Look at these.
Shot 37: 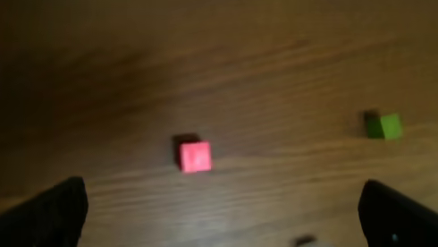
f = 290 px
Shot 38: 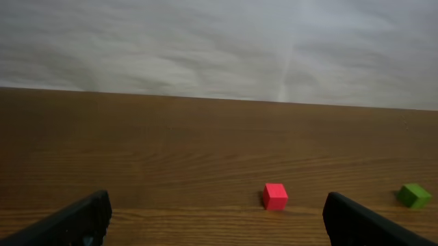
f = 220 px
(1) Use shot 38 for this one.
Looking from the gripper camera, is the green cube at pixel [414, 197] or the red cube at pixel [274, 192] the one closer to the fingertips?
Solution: red cube
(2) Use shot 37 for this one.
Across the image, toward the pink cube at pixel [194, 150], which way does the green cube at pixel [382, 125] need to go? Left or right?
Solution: left
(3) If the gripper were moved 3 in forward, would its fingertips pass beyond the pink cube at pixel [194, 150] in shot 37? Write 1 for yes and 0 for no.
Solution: 0
